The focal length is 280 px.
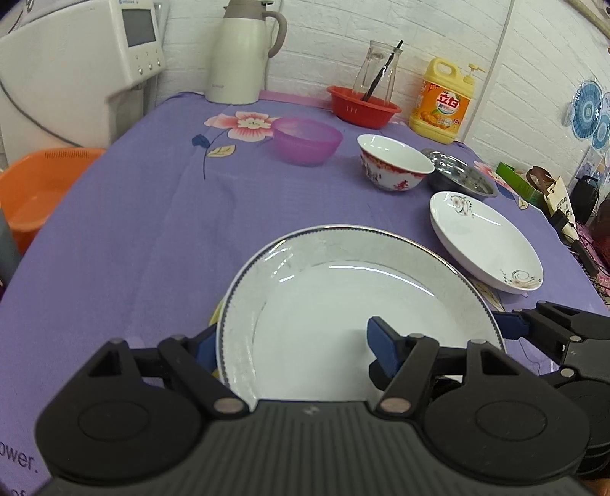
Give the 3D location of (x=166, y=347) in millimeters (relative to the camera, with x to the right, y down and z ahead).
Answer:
(-48, 31, 81)

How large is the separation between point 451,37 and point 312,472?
3.112 feet

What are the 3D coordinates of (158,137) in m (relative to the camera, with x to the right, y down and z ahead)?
(-0.242, -0.179, 0.364)

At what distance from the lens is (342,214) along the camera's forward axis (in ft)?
1.008

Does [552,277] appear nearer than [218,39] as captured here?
Yes

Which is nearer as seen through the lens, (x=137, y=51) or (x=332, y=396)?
(x=332, y=396)

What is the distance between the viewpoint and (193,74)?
0.589m

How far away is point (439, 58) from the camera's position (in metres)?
0.569

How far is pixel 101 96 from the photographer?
38.6cm

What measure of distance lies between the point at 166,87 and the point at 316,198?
0.620m

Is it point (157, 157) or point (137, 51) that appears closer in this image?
point (157, 157)

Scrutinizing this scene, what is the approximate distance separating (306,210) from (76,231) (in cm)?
24.2

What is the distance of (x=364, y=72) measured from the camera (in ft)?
1.758

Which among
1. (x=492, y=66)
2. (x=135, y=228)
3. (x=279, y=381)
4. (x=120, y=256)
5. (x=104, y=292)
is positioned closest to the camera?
(x=279, y=381)

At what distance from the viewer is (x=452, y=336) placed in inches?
6.42

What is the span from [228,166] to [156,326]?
230 mm

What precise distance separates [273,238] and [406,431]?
21.8 cm

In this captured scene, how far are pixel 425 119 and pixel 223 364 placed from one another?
0.774m

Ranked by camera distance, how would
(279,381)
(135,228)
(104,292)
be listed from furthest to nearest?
(135,228)
(104,292)
(279,381)

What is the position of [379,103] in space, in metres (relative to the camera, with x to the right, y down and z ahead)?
(0.152, -0.354, 0.597)

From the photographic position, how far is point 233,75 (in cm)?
51.0

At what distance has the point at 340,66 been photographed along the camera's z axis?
0.643 metres

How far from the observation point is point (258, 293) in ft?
0.483
